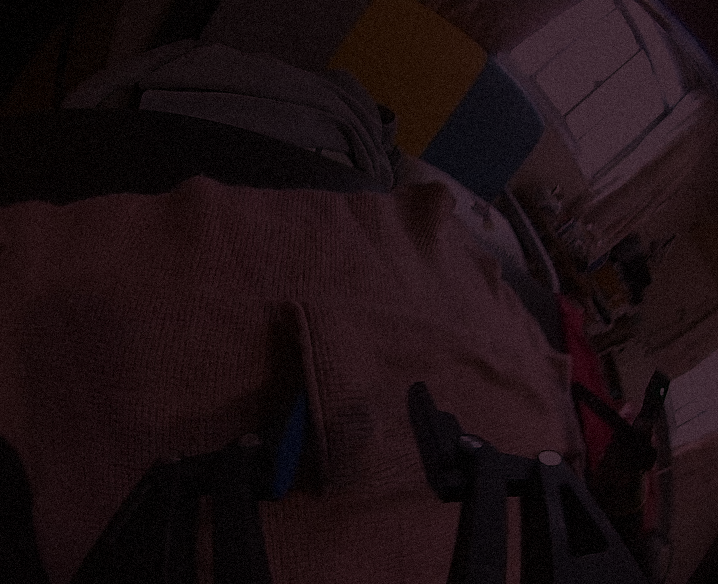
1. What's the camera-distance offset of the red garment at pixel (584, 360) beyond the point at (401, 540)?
Approx. 368 mm.
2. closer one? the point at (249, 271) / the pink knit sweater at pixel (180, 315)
The pink knit sweater at pixel (180, 315).
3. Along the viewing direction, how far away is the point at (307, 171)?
Approx. 242 mm.
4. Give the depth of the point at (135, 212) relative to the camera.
Approx. 118 mm.
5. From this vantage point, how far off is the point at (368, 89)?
Approx. 554 mm.
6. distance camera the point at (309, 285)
Approx. 160 mm.
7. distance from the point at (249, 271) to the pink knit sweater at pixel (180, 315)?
Approx. 47 mm.
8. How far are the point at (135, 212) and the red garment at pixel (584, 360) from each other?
Approx. 774 mm.
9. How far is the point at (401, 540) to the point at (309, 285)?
Approx. 157 mm.
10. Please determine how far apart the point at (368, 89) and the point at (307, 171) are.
Approx. 558 mm.
